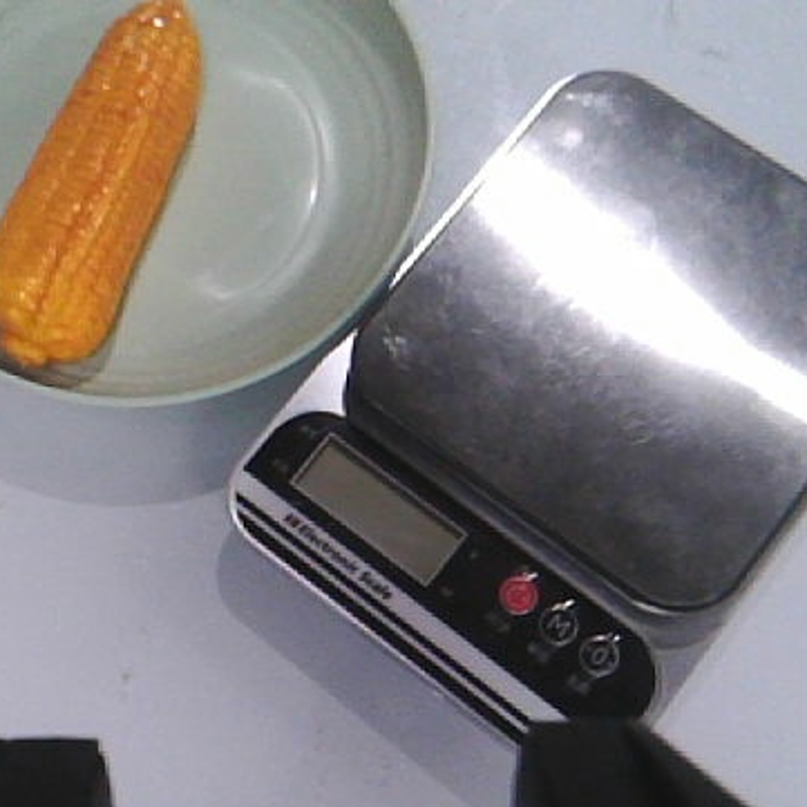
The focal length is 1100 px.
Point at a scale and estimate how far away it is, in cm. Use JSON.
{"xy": [544, 468], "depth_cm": 32.9}
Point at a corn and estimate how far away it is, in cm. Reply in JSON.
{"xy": [72, 233], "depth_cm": 34.7}
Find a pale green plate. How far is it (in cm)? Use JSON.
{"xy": [285, 224], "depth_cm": 38.7}
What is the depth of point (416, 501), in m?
0.341
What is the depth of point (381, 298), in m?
0.352
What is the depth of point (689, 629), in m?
0.322
